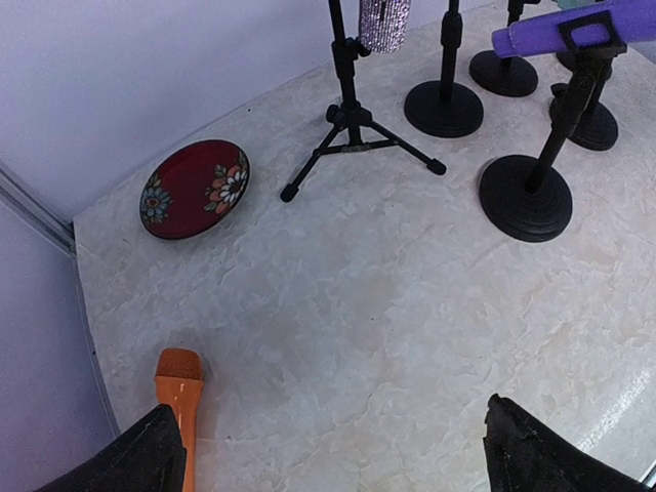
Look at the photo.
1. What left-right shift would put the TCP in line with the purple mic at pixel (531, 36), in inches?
right: 6.1
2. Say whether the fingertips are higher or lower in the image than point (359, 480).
higher
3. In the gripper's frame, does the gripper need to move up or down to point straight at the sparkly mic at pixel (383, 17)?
up
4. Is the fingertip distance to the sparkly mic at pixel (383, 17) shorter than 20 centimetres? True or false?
false
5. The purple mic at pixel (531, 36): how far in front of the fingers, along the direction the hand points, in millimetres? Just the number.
200
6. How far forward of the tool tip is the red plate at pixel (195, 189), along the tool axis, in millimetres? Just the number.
375
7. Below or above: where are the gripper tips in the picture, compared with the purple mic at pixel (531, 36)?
below
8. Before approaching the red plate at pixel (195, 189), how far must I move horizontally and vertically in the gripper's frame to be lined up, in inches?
left: 6.9 and down: 1.7
